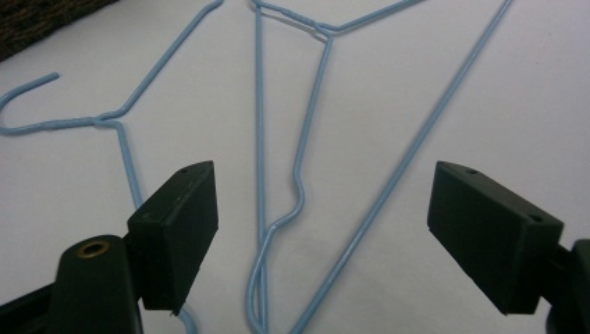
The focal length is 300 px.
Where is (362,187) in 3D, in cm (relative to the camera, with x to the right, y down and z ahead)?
(4.1, 1.2, 18.2)

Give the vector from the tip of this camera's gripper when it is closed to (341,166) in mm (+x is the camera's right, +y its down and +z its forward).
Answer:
(21, -7, 78)

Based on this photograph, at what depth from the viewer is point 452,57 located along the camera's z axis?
0.232 meters

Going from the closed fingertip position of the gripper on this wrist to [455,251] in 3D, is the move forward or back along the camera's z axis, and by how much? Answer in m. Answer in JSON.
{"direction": "back", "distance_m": 0.025}

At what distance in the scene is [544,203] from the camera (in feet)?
0.561

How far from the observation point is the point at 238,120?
21.2 centimetres

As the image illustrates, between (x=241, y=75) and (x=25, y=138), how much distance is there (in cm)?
15.9

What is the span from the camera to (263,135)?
20.5 cm

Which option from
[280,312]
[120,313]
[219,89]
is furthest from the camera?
[219,89]

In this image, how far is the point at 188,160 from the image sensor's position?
0.198 metres

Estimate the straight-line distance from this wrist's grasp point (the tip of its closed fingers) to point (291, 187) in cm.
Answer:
7.3

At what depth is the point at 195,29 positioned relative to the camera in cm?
26.3

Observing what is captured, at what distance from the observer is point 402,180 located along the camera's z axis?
18.3 cm

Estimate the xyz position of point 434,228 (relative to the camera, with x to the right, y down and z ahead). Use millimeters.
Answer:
(45, 20, 97)

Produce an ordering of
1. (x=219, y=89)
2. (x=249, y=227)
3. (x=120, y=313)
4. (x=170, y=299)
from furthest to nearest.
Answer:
(x=219, y=89)
(x=249, y=227)
(x=170, y=299)
(x=120, y=313)

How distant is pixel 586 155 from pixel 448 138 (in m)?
0.081

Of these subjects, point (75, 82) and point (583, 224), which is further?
point (75, 82)

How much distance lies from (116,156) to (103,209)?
0.124ft

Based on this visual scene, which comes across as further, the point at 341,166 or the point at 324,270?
the point at 341,166

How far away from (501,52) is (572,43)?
0.181ft

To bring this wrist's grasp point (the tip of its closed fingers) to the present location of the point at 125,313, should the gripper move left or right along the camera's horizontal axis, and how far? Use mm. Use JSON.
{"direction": "left", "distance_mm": 36}

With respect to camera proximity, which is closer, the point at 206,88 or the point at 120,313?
the point at 120,313

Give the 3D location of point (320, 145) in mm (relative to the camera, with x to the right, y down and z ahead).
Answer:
(17, -14, 199)

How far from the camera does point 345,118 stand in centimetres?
20.8

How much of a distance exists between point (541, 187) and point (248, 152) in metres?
0.178

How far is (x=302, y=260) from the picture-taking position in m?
0.163

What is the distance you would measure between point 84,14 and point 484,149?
34.9 centimetres
